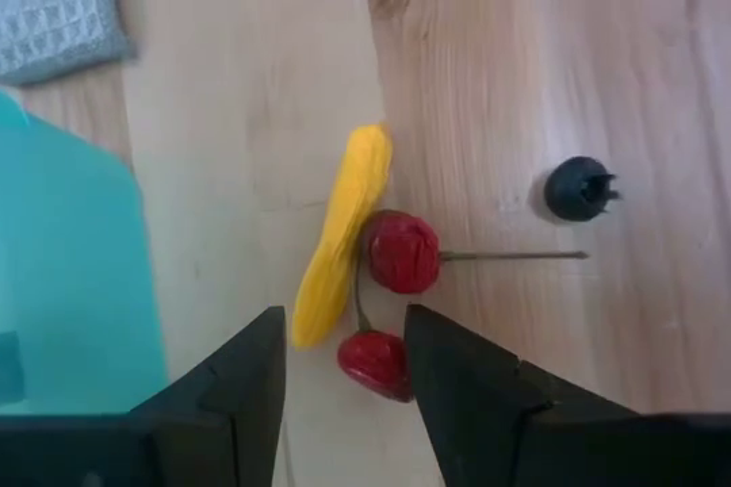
Q: Give me the in-plane correction for aiming the gripper at the yellow banana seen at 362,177. Roughly is fine.
A: The offset is 1 cm to the right and 3 cm up.
Q: Is the stem seen at 448,256 found on the right side of the jaws from the camera's view? True or false?
A: True.
Q: Vertically, in the gripper's view, how far is the stem seen at 448,256 from the jaws' center line? Roughly is fine.
A: Shift 1 cm up to line up.
Q: With 0.8 cm more along my pointing direction, would I still be short of the stem seen at 448,256? True or false?
A: True.
